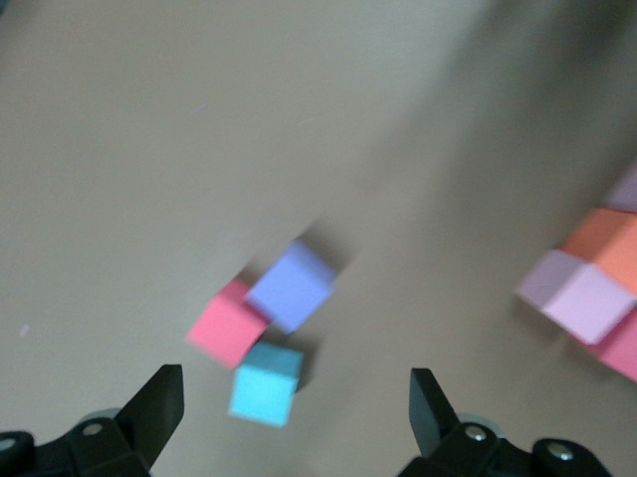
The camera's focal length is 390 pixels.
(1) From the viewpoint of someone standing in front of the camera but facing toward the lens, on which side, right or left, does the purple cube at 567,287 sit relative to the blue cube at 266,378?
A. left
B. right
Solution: A. left
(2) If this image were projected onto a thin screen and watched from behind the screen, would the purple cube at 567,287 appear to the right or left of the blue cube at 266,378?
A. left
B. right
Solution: A. left
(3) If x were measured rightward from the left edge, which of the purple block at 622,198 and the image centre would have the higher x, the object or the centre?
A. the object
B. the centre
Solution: A. the object
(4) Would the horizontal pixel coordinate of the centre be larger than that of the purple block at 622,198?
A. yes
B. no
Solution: B. no
